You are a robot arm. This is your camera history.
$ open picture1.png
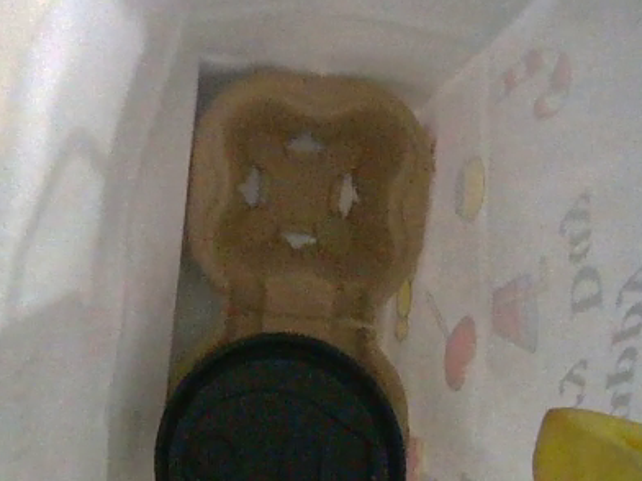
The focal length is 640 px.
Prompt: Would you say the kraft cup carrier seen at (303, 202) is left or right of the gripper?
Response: Right.

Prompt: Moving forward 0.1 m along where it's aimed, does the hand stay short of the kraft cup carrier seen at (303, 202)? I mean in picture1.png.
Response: Yes.

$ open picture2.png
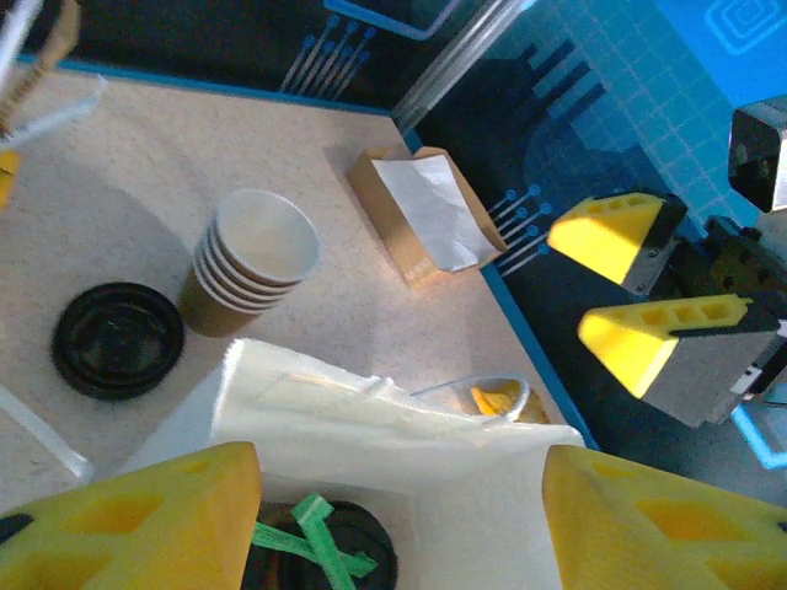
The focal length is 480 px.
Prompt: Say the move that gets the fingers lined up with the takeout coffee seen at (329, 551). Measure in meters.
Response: Left by 0.035 m and down by 0.154 m.

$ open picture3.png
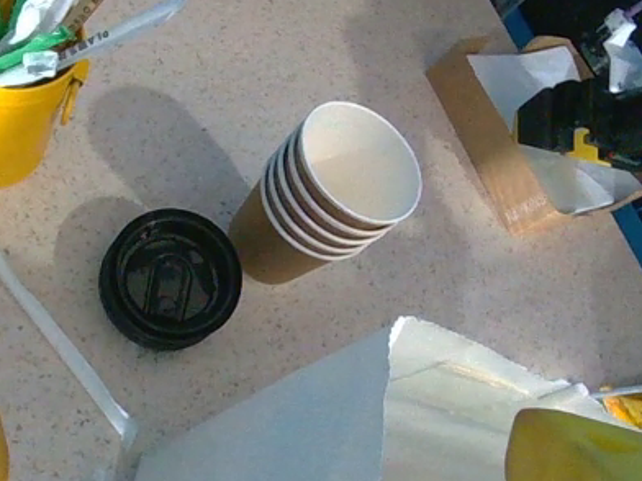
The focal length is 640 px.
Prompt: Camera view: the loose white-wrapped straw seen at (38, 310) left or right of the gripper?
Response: Left.

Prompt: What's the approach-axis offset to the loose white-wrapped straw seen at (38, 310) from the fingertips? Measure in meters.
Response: 0.264 m.

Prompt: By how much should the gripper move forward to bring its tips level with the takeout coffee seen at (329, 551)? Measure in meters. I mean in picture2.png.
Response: 0.088 m.

